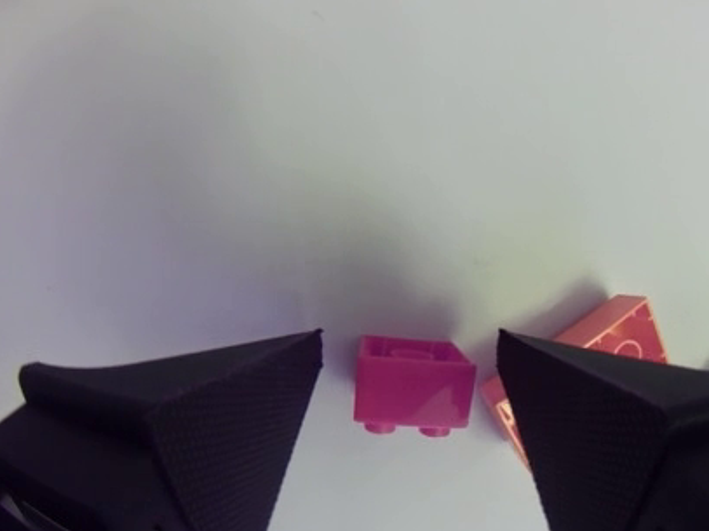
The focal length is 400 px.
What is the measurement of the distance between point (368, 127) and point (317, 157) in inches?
0.79

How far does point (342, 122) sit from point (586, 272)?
103 mm

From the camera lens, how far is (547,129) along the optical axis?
127 mm

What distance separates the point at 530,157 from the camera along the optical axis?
128 millimetres

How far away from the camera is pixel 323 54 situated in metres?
0.131

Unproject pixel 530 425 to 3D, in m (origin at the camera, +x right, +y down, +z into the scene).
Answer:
(0.045, 0.044, 0.093)

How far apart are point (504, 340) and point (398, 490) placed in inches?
2.81

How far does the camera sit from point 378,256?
0.131m

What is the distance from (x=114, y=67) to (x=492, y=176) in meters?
0.166

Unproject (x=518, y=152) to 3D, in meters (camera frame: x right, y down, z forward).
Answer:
(0.057, -0.040, 0.128)

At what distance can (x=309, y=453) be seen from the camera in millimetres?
132

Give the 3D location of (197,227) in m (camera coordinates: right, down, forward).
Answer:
(-0.056, -0.013, 0.134)

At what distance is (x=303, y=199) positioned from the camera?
13.2 cm

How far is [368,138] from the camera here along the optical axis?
13.1cm

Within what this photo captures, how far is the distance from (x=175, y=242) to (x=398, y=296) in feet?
0.269

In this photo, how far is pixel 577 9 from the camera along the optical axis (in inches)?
4.95

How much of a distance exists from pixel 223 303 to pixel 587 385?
11.4 centimetres

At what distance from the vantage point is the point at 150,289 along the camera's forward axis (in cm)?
13.5
